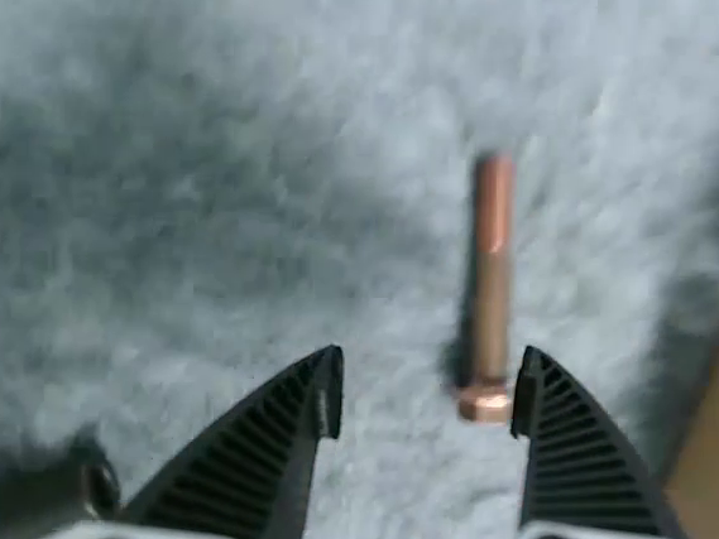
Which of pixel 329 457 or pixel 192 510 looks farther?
pixel 329 457

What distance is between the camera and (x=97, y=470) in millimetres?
150

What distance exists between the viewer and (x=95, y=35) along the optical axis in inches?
6.29

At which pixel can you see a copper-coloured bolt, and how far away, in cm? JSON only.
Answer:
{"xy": [492, 283], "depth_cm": 15.4}

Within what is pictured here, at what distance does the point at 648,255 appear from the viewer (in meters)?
0.164

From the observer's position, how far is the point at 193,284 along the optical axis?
0.157m

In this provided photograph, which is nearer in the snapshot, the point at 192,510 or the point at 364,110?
the point at 192,510

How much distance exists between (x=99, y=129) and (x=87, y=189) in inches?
0.66

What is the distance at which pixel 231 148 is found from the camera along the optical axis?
0.524 ft

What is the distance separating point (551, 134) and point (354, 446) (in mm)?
106

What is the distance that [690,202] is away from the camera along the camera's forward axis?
0.545ft

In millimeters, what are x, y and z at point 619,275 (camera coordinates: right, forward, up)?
(76, 163, -2)

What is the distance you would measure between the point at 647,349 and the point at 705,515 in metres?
0.045

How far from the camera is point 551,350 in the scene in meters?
0.161

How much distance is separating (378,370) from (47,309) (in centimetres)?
8.8

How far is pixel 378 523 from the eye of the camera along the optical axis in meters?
0.156

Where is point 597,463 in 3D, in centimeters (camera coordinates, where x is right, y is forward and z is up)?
(3.8, 8.9, -3.1)
